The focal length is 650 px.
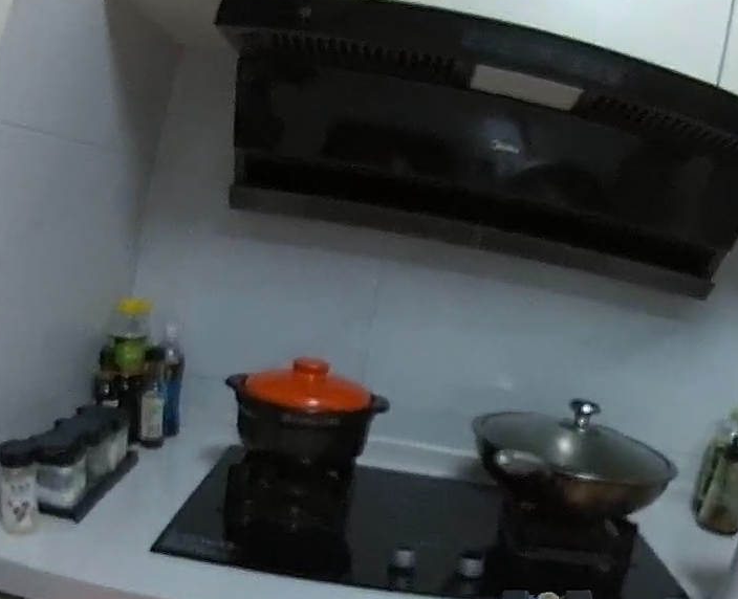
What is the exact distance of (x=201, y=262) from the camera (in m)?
1.238

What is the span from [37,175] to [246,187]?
399mm

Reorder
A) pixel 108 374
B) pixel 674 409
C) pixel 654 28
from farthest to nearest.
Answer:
pixel 674 409
pixel 108 374
pixel 654 28

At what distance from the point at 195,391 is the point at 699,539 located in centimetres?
101.6

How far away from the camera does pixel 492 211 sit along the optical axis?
109.6 centimetres

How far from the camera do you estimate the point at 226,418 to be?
1.260m

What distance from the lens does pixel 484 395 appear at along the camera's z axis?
1.227 meters

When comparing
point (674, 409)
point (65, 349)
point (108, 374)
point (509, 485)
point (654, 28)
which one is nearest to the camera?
point (654, 28)

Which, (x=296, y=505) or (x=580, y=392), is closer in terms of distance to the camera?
(x=296, y=505)

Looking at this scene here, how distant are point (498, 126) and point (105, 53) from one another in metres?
0.636

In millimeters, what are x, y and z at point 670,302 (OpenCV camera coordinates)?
(589, -10, 1186)

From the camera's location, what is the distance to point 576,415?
0.941 meters

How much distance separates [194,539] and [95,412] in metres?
0.311

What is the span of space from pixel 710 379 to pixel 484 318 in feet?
1.601

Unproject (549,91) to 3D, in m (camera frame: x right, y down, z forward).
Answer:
(0.247, -0.317, 0.903)

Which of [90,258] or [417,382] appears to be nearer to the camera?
[90,258]

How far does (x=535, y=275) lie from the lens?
1.202 meters

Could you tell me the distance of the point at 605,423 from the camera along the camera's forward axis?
3.975 feet

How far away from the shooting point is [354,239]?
121.9 cm

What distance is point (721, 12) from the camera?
0.775 m

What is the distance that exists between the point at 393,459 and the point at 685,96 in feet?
2.702

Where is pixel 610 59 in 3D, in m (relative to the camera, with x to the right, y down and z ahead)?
(0.303, -0.343, 0.803)

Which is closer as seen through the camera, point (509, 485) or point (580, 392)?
point (509, 485)
